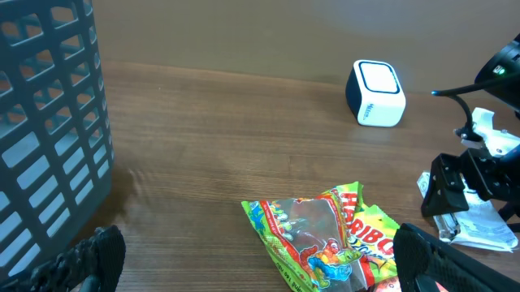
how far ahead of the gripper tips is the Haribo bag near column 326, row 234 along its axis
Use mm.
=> 130 millimetres
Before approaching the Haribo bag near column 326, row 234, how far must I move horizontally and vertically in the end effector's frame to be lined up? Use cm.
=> Right: 6.7 centimetres, down: 12.5 centimetres
